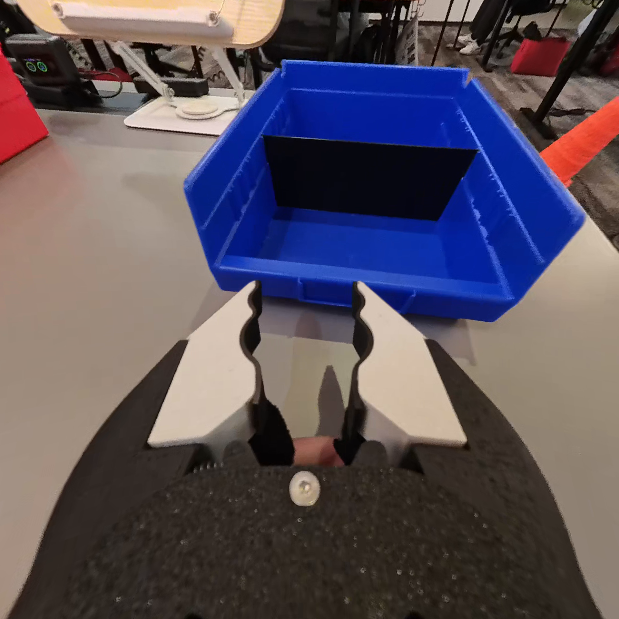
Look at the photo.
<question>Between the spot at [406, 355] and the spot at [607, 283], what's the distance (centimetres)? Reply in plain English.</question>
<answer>Measured in 3D, the distance from the spot at [406, 355] to the spot at [607, 283] is 29.2 centimetres.</answer>
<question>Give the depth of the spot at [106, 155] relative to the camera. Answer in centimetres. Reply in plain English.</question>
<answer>The range from the camera to the spot at [106, 155] is 38.1 centimetres.</answer>
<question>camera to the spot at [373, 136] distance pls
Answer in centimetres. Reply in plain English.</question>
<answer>The estimated depth of the spot at [373, 136] from the camera is 34.7 centimetres.</answer>
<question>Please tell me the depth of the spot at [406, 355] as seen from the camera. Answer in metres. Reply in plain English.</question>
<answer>The camera sees the spot at [406, 355] at a depth of 0.085 metres.</answer>
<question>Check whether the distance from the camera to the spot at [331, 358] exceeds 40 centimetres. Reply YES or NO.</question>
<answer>NO</answer>
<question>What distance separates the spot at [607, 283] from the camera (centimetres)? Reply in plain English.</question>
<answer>The spot at [607, 283] is at a depth of 24.1 centimetres.</answer>
